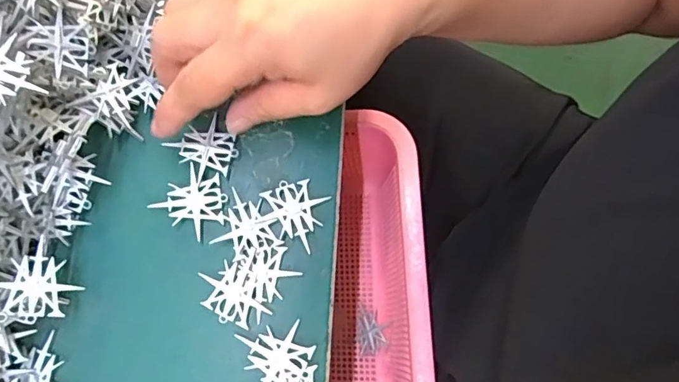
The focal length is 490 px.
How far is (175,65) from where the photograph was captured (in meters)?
0.231

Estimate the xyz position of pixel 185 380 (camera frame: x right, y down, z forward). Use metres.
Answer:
(-0.080, 0.098, 0.245)

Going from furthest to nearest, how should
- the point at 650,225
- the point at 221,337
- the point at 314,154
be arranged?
the point at 314,154 → the point at 221,337 → the point at 650,225

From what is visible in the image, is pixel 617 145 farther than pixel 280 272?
No

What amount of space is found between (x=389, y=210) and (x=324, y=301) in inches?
6.29

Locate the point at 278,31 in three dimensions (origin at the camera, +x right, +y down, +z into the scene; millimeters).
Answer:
(-26, -68, 207)

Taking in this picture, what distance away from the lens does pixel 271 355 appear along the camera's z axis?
0.244 meters

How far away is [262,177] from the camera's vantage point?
10.61 inches

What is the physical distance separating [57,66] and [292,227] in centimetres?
14.5

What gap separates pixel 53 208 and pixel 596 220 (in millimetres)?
253

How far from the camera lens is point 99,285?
25.3 centimetres

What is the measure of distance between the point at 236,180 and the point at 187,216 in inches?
1.30

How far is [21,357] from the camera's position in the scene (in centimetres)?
23.2

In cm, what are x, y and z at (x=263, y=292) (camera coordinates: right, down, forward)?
(-4.0, 5.3, 25.2)

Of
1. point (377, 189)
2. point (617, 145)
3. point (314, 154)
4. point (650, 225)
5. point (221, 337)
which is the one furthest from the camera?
point (377, 189)

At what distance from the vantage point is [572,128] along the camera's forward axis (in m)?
0.414

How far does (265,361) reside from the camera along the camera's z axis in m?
0.243

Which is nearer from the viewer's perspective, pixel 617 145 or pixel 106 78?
pixel 617 145

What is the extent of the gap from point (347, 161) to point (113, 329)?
229 millimetres

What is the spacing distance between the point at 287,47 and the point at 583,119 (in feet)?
1.020

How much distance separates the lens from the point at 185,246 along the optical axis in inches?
10.06

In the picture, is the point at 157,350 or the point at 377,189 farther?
the point at 377,189

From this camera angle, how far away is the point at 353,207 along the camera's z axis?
1.370ft
